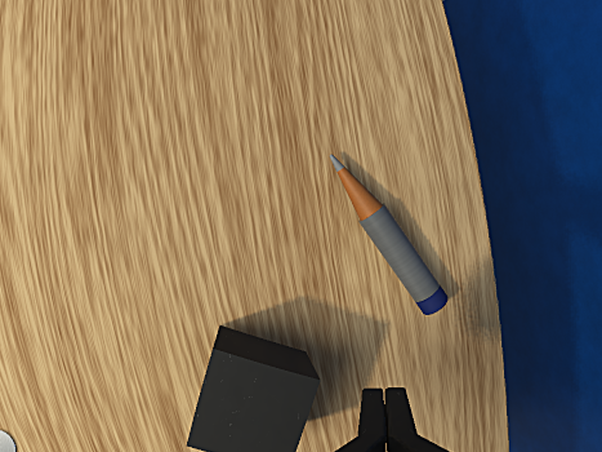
Question: Ranking the coin at x=3, y=443 and point x=485, y=155 by distance from the camera, which comes out farther? Answer in a sentence.
Answer: When the coin at x=3, y=443 and point x=485, y=155 are compared by camera distance, the farther is point x=485, y=155.

Question: What's the distance from my viewpoint to point x=486, y=143 in inches? Tell me briefly.
Answer: Point x=486, y=143 appears at a camera distance of 32.6 inches.

Question: Estimate the distance between the camera and the cube at x=254, y=400. (in inches) Tell me briefly.
Answer: The depth of the cube at x=254, y=400 is 8.0 inches.

